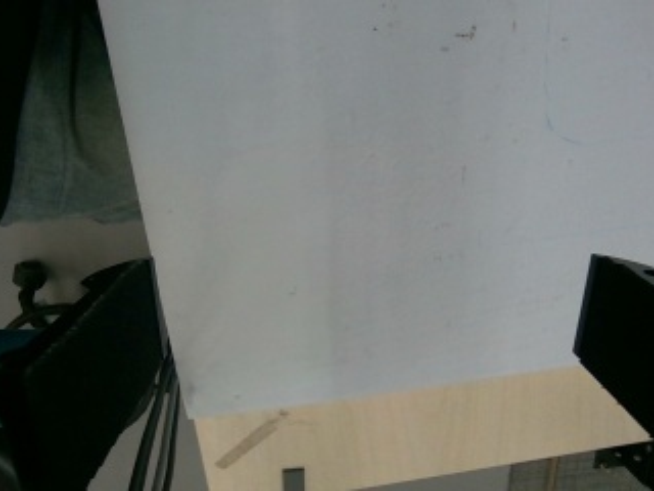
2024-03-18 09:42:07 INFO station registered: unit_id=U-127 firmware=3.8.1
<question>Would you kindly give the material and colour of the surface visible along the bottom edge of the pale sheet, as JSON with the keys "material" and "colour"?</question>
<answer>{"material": "wood or wood-effect", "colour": "light tan"}</answer>
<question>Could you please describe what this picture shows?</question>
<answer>A pale, lightly marked sheet or board lies empty on a light wood surface, with black gripper jaws at the left and right edges and some dark cables at the lower left.</answer>
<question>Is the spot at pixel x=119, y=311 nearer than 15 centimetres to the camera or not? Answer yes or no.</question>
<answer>Yes.</answer>
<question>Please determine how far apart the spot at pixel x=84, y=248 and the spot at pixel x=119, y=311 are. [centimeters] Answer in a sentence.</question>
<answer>The real-world distance between the spot at pixel x=84, y=248 and the spot at pixel x=119, y=311 is approximately 107.2 centimetres.</answer>
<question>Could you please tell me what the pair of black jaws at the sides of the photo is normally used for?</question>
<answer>They are normally used for gripping and holding objects.</answer>
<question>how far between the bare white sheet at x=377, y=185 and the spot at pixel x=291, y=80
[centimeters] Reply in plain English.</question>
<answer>Straight-line distance, the bare white sheet at x=377, y=185 to the spot at pixel x=291, y=80: 9.3 centimetres.</answer>
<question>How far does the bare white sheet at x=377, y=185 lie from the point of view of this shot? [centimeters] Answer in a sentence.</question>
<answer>Seen from the camera, the bare white sheet at x=377, y=185 lies at a depth of 32.3 centimetres.</answer>
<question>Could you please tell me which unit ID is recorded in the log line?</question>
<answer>The unit ID is U-127.</answer>
